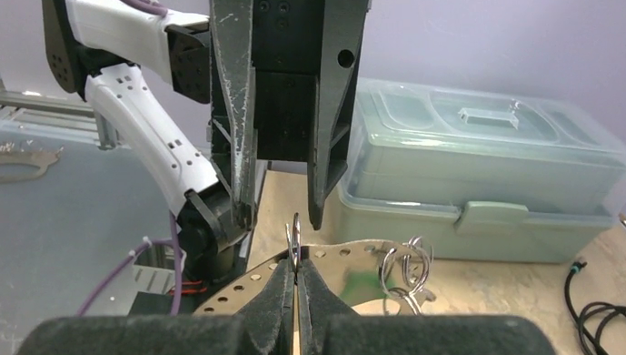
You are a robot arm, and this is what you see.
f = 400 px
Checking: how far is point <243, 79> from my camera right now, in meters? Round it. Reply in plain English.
The depth is 0.17m.

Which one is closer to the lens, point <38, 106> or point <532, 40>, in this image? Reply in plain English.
Should be point <532, 40>.

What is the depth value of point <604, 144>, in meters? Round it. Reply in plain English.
About 0.57m from the camera.

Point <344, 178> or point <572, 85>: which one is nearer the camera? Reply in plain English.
The closer one is point <344, 178>.

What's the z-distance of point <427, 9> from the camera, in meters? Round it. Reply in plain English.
Point <427, 9> sits about 0.61m away.

